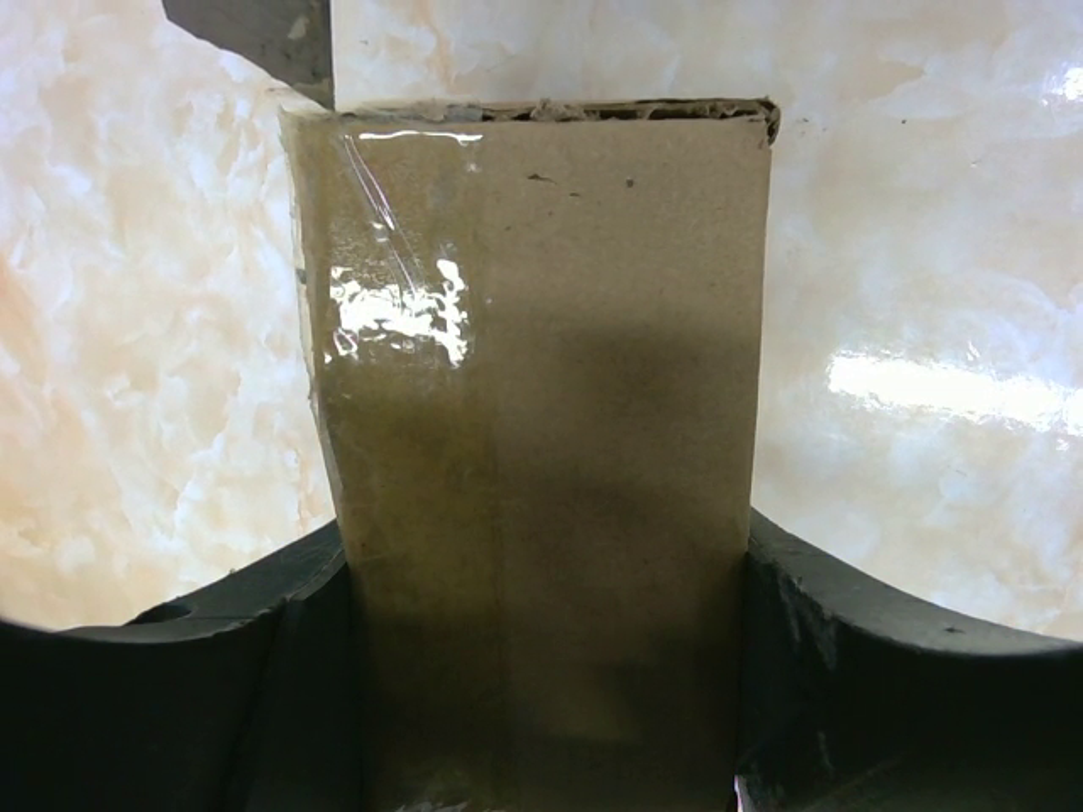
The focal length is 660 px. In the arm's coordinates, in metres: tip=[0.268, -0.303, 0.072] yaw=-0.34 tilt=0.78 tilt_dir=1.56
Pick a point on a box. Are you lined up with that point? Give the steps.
Box: at (535, 274)
Going straight down, the gripper lands at: (554, 492)
Error right in the picture: about 0.017 m, ignoring height (the point only appears left of the landing spot because of the viewpoint)
Error up in the picture: about 0.045 m
Picture right, in the arm's axes = (cos(yaw), sin(yaw)) = (cos(-0.34), sin(-0.34)) = (0.943, -0.333)
Picture up, in the arm's axes = (-sin(yaw), cos(yaw)) = (0.333, 0.943)
Move = error right * picture right + error up * picture up = 0.017 * (0.943, -0.333) + 0.045 * (0.333, 0.943) = (0.031, 0.037) m
Target = tip + move = (0.268, -0.303) + (0.031, 0.037) = (0.299, -0.266) m
Distance to move = sqrt(0.031^2 + 0.037^2) = 0.048 m
Lined up (within 0.02 m)? 0.048 >= 0.02, so no
